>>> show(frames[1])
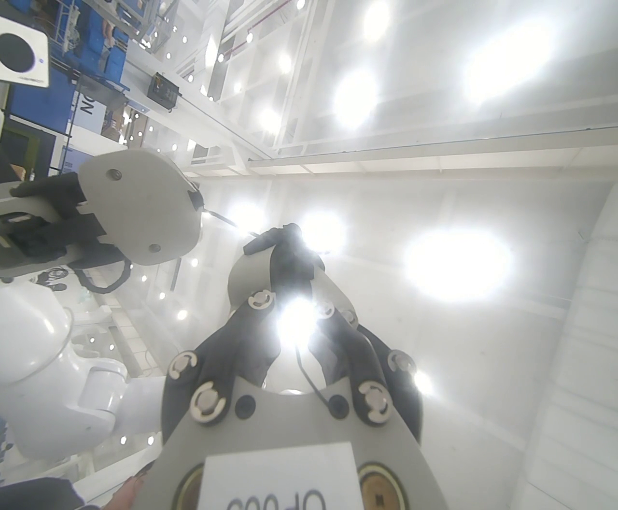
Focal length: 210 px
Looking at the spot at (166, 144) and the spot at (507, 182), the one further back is the spot at (166, 144).
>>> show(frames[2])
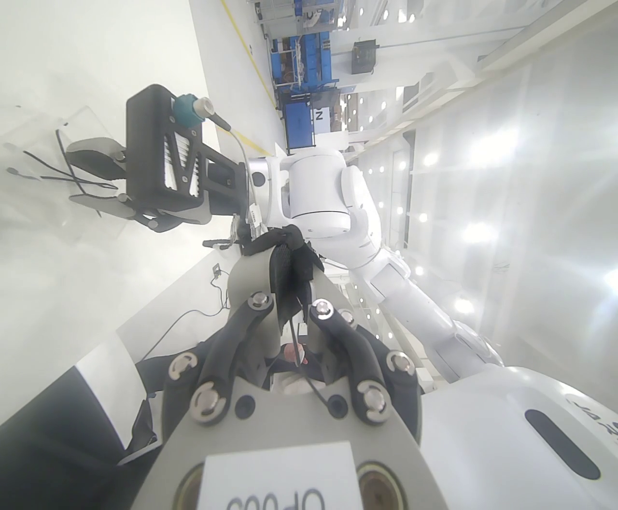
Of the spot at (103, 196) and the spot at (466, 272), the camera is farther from the spot at (466, 272).
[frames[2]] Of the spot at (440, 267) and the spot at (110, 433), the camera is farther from the spot at (440, 267).
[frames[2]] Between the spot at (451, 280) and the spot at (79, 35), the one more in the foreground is the spot at (79, 35).
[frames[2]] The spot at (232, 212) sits 0.2 metres from the camera.
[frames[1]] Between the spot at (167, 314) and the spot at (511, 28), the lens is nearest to the spot at (511, 28).
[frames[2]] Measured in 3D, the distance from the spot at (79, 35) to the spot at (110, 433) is 0.8 metres.
